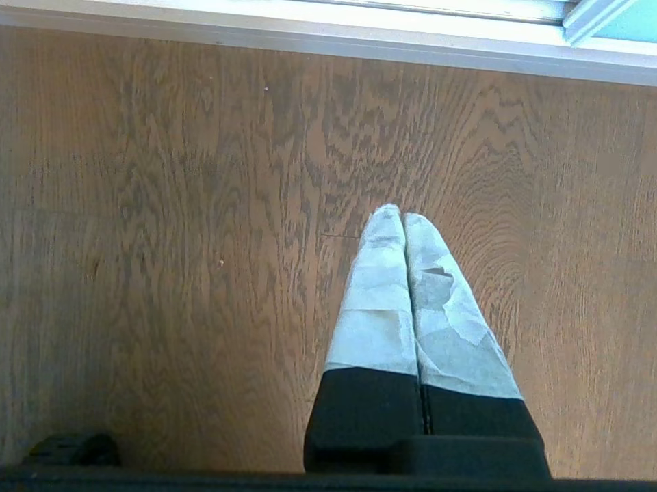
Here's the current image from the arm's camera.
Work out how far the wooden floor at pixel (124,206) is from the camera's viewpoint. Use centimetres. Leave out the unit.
58.6
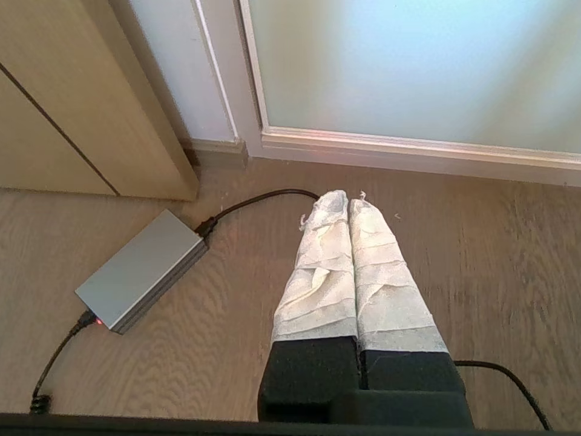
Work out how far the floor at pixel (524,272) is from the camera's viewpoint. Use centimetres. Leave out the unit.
73.2
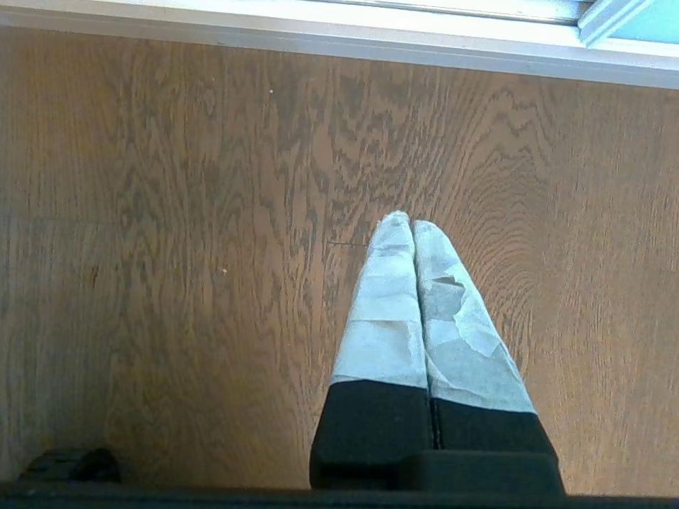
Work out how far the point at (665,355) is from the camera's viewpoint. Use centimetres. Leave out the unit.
57.3
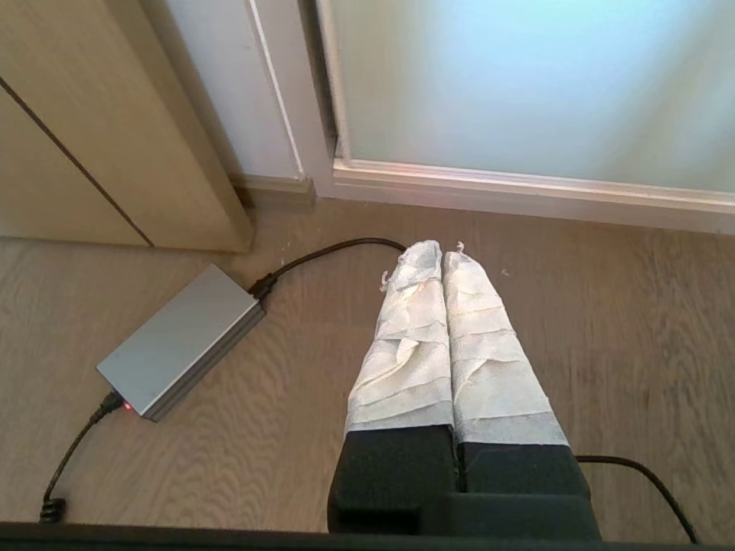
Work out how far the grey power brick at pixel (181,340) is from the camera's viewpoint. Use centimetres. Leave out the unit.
71.7
